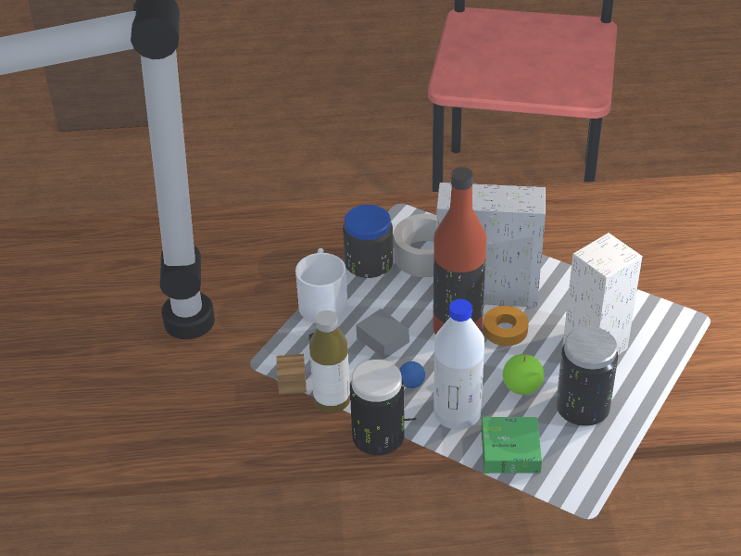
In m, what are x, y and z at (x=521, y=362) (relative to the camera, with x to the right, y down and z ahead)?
(0.217, 0.122, 1.845)

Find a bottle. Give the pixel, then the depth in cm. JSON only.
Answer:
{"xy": [329, 364], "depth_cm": 178.8}

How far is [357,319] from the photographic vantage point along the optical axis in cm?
199.8

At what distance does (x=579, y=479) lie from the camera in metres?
1.757

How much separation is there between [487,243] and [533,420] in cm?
28.7

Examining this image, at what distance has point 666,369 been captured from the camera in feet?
6.246

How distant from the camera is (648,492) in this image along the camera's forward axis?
2762 mm

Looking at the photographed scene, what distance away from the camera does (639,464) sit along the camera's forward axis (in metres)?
2.819

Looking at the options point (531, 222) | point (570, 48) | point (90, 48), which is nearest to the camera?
point (90, 48)

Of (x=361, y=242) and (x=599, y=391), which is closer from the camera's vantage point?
(x=599, y=391)

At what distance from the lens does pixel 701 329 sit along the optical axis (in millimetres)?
1963

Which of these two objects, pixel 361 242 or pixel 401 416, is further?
pixel 361 242

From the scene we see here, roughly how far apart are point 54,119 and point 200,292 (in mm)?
1966

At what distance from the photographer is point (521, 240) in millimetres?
1916

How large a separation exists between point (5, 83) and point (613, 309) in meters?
2.680

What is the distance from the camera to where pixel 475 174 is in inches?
141.12

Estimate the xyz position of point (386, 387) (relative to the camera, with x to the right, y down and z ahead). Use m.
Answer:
(0.022, 0.147, 1.719)

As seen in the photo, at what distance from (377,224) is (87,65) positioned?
6.181ft
